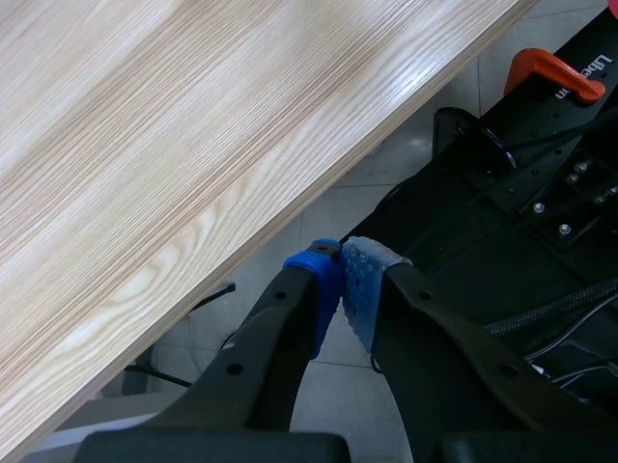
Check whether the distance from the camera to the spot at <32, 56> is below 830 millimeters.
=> yes
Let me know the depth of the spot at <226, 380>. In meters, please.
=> 0.064 meters
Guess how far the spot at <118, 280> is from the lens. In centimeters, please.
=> 24.0 centimeters
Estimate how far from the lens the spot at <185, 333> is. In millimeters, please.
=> 1056 millimeters
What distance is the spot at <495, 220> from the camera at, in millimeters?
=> 384 millimeters
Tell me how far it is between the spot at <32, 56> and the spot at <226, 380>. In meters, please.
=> 0.417 meters
